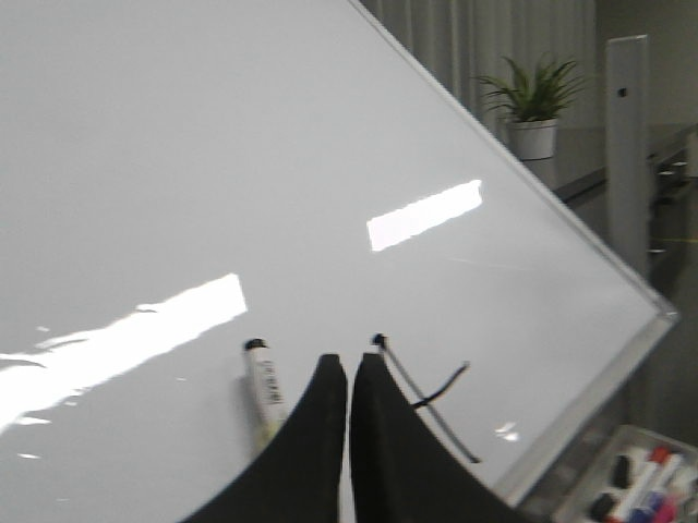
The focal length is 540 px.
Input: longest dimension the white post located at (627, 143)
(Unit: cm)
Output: It measures roughly 24.6 cm.
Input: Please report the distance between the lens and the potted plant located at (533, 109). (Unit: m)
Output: 1.871 m or so.
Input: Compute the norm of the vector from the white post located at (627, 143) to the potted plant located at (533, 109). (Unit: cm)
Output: It's about 138.8 cm.
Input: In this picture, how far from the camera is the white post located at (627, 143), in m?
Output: The depth is 0.573 m.
